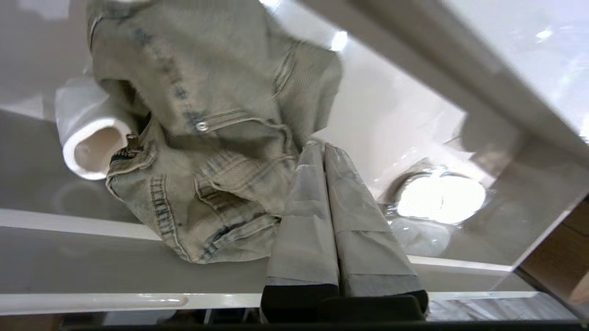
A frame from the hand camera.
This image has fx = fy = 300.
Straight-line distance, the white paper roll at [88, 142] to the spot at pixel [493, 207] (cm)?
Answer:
81.8
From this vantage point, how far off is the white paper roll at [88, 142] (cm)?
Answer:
26.6
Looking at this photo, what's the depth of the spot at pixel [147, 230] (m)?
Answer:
0.256
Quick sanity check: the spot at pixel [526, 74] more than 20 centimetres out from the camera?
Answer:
yes
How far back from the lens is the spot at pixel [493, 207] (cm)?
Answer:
71.8
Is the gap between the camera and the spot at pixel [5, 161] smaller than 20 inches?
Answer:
yes
